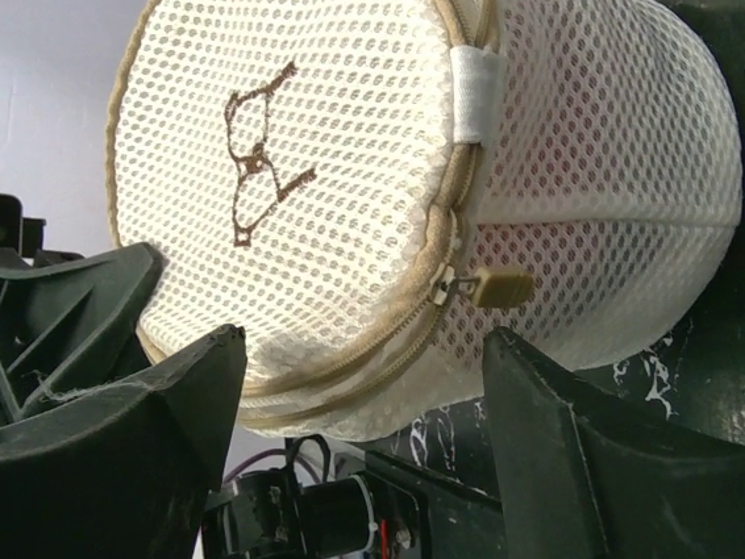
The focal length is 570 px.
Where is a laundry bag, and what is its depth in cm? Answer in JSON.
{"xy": [423, 129], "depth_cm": 13.6}
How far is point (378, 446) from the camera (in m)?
0.513
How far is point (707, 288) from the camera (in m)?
0.212
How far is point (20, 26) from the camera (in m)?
0.706
